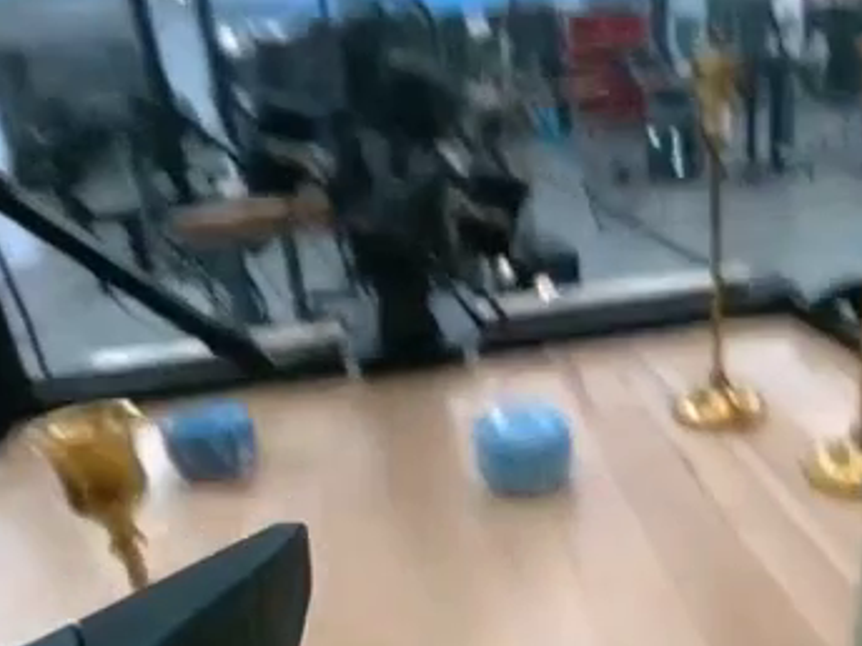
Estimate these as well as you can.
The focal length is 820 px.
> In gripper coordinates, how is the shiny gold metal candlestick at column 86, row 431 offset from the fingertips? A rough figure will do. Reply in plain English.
The fingertips will meet the shiny gold metal candlestick at column 86, row 431 after a gripper-frame move of 0.14 metres to the left, 0.03 metres down and 0.13 metres forward.
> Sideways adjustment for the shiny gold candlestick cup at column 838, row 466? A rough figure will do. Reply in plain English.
To be in line with the shiny gold candlestick cup at column 838, row 466, the fingertips should slide 0.18 metres to the right.
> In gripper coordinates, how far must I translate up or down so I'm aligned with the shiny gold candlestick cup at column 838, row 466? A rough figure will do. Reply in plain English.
The up/down offset of the shiny gold candlestick cup at column 838, row 466 from the tool axis, in the gripper's frame, is 0.14 metres down.
